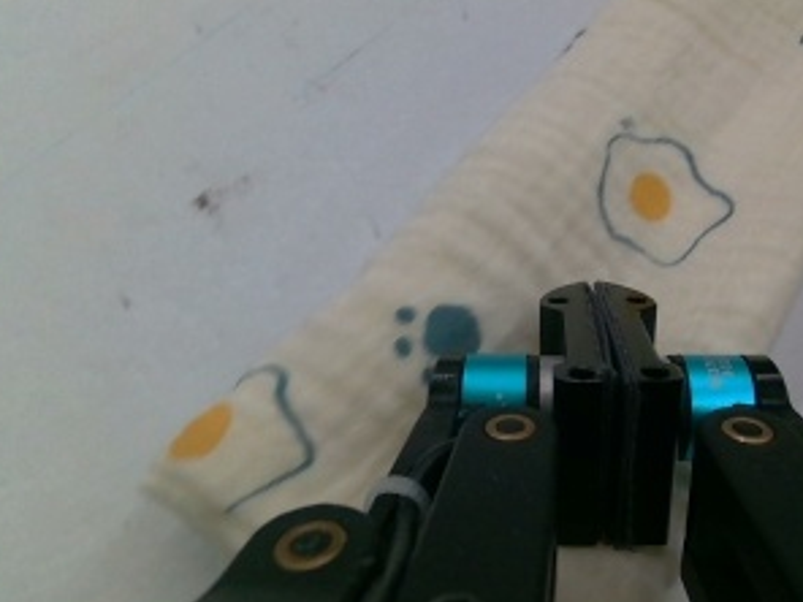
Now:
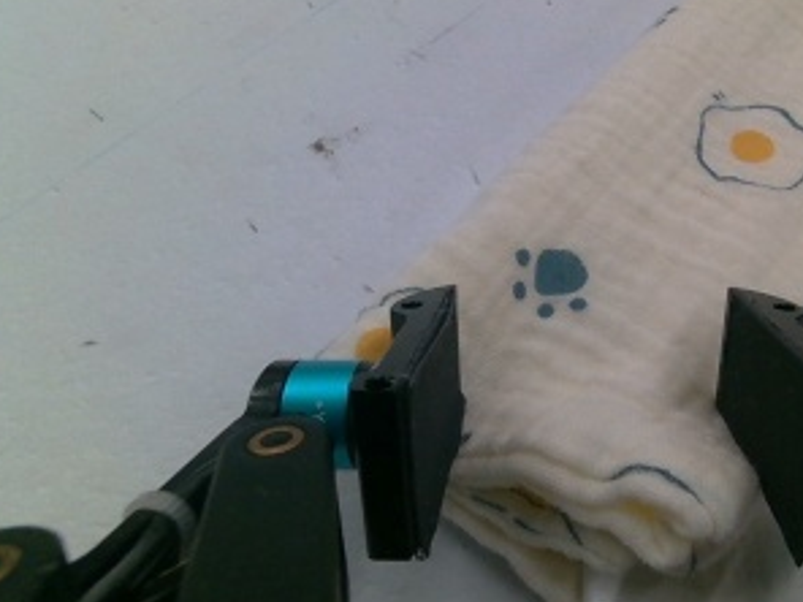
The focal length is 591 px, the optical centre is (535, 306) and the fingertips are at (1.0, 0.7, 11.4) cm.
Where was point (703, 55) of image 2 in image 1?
[611, 78]
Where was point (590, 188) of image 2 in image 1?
[485, 240]
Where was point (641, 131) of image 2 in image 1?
[541, 167]
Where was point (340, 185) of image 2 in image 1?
[225, 247]
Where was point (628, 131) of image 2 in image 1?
[524, 169]
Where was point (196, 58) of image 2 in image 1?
[67, 99]
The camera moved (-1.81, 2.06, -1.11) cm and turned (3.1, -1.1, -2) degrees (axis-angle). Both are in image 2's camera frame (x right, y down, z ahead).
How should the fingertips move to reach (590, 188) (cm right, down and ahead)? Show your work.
In image 1: (485, 240)
Lens distortion: small
With the camera's turn undone = (485, 240) rotated by (-3.1, 1.1, 2) degrees = (498, 271)
Disparity in x = 498 - 590 = -92 px
Pixels from centre = 498 - 535 = -37 px
Depth = (focal length * move right - pixels from centre * move ahead) / disparity = (591 * (-1.81) - (-37) * (-1.11)) / (-92) = (-1069.71 - 41.07) / (-92) = -1110.78 / (-92) = 12.1 cm
Right of the camera = (x - centre x) * depth / focal length = (590 - 535) * 12.1 / 591 = 1.1 cm
Down from the camera = (y - centre y) * depth / focal length = (188 - 306) * 12.1 / 591 = -2.4 cm
From the fingertips = (right, down, depth) - fingertips = (1.1, -2.4, 12.1) - (1.0, 0.7, 11.4) = (0.1, -3.1, 0.7) cm
Between the fingers? no
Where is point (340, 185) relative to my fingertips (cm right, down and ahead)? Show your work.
In image 1: (225, 247)
Lens distortion: small
With the camera's turn undone = (225, 247) rotated by (-3.1, 1.1, 2) degrees = (242, 269)
Disparity in x = 242 - 340 = -98 px
Pixels from centre = 242 - 535 = -293 px
Depth = (focal length * move right - pixels from centre * move ahead) / disparity = (591 * (-1.81) - (-293) * (-1.11)) / (-98) = (-1069.71 - 325.23) / (-98) = -1394.94 / (-98) = 14.2 cm
Right of the camera = (x - centre x) * depth / focal length = (340 - 535) * 14.2 / 591 = -4.7 cm
Down from the camera = (y - centre y) * depth / focal length = (185 - 306) * 14.2 / 591 = -2.9 cm
From the fingertips = (right, down, depth) - fingertips = (-4.7, -2.9, 14.2) - (1.0, 0.7, 11.4) = (-5.7, -3.6, 2.8) cm
Between the fingers? no
